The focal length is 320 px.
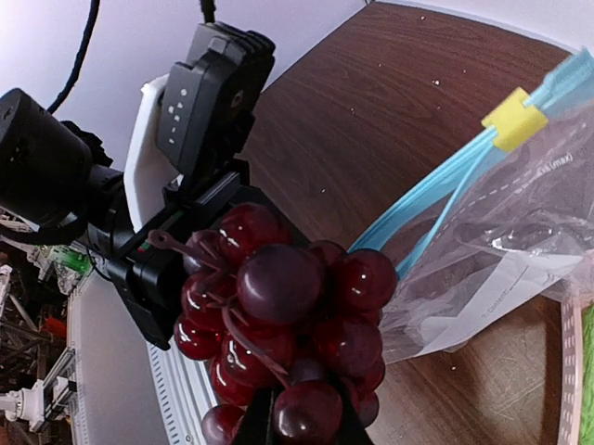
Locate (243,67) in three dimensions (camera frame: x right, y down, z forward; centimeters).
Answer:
(-1.8, -4.7, 8.8)

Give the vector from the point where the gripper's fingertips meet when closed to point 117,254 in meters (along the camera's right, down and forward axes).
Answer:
(-0.075, -0.041, 0.019)

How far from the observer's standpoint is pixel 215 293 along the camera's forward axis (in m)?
0.084

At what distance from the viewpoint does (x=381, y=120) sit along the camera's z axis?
0.435 m

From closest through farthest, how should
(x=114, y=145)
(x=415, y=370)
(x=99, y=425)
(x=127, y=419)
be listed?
1. (x=415, y=370)
2. (x=127, y=419)
3. (x=99, y=425)
4. (x=114, y=145)

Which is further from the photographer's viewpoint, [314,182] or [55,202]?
[314,182]

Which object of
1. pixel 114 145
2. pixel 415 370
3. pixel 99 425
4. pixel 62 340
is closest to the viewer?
pixel 415 370

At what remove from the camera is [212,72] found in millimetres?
81

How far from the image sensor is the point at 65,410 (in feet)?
1.984

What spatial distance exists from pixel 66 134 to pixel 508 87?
469mm

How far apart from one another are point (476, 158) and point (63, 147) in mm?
174

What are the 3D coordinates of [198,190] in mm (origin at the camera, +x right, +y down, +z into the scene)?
(-49, -14, 143)

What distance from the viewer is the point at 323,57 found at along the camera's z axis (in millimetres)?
610

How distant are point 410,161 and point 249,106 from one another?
309mm

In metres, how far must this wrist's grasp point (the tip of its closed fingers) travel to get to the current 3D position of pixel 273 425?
0.031

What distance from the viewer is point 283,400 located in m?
0.064

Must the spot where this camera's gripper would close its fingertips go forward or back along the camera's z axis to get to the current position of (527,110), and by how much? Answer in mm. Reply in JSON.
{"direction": "back", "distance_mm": 20}

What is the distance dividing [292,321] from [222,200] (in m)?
0.079

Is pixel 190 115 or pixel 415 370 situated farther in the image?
pixel 415 370

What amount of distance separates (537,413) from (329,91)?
1.837 ft

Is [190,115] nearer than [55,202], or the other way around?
[190,115]

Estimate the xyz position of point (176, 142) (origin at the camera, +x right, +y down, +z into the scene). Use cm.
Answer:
(-4.3, -2.7, 10.0)

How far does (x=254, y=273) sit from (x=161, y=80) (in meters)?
0.070

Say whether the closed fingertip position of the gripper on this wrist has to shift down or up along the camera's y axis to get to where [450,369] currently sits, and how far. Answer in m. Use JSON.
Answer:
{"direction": "down", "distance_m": 0.084}

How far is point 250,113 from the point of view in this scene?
4.61 inches

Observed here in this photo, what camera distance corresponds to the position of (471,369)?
0.236 m

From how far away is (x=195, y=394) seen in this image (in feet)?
1.286
